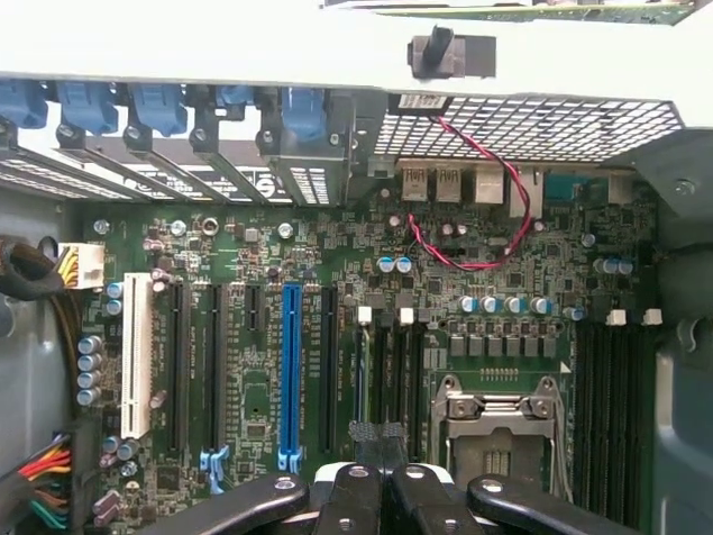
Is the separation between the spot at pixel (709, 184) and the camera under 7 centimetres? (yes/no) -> No.
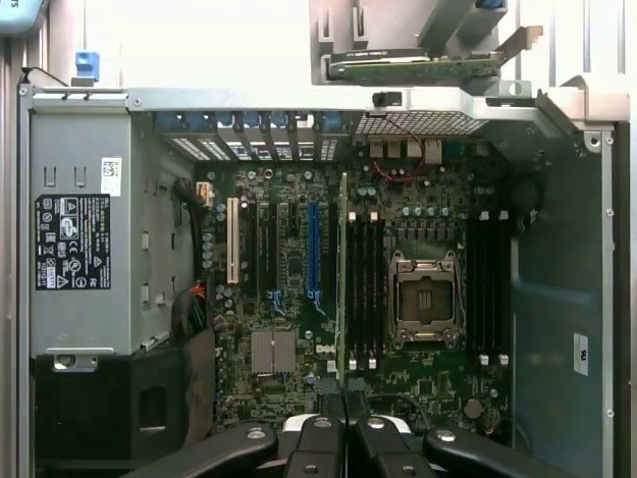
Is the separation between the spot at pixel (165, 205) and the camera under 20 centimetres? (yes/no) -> No.
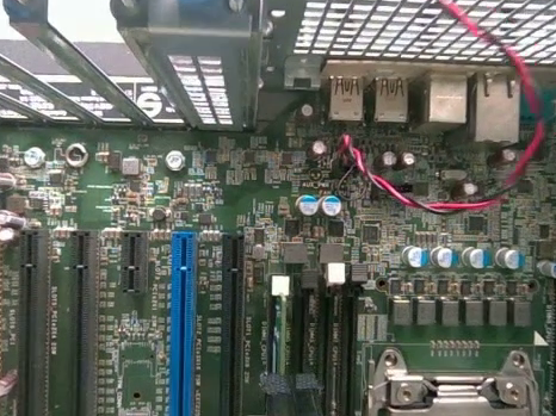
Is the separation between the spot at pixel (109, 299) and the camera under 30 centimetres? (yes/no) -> Yes.
